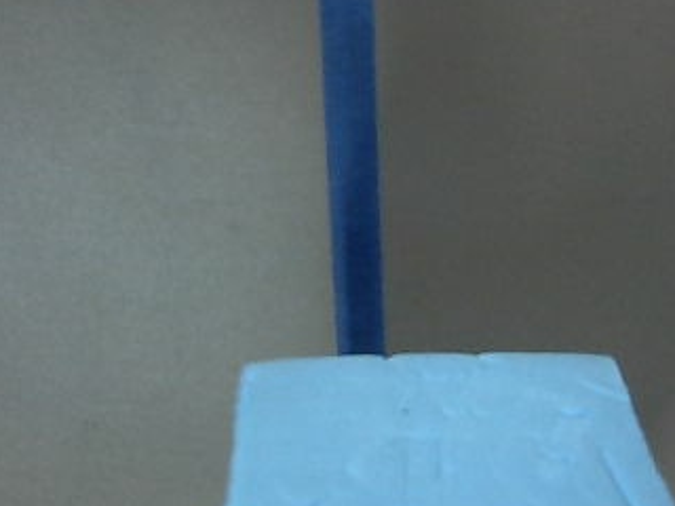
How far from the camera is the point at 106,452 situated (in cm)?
21.8

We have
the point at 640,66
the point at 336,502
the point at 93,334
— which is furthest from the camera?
the point at 93,334

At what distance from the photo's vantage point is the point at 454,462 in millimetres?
135

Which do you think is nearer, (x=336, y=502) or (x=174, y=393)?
(x=336, y=502)

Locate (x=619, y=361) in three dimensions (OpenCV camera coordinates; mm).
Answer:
(59, 23, 204)

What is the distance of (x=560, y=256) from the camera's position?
0.645 ft

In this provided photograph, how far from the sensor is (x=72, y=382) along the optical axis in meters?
0.212

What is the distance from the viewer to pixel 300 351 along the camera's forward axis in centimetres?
20.7

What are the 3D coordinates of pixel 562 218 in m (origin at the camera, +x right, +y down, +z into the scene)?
(0.045, -0.007, 0.194)

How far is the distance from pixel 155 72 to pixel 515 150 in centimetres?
7.1

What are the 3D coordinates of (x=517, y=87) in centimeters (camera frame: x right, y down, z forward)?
(3.4, -3.2, 18.5)

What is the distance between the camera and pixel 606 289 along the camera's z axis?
0.199m

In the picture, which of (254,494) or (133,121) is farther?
(133,121)

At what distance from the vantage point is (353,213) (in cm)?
19.6

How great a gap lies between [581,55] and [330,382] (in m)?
0.079

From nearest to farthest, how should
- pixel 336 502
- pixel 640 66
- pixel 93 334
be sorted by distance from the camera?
pixel 336 502 → pixel 640 66 → pixel 93 334

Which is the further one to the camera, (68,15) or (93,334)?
(93,334)

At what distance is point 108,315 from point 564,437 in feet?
0.343

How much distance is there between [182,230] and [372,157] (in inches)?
1.63

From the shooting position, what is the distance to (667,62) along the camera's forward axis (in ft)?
0.597

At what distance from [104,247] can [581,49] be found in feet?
0.334

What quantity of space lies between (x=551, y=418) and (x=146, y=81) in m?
0.099

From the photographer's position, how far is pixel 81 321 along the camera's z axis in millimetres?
207
